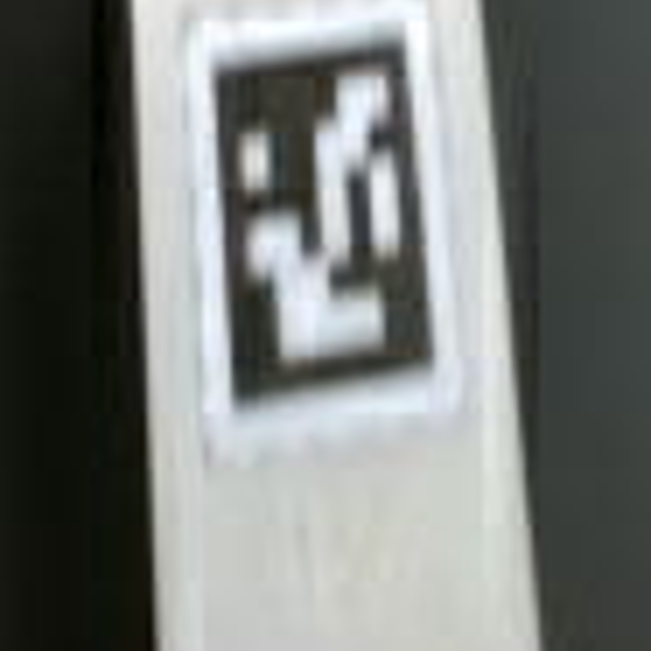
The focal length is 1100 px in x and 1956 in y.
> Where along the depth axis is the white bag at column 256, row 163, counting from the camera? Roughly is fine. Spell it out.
no white bag in view
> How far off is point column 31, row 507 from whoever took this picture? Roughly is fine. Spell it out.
one hundred thirty-six millimetres
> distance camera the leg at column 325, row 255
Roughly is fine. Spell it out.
one hundred nine millimetres
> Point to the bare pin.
not visible
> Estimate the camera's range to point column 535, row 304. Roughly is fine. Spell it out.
one hundred forty-six millimetres
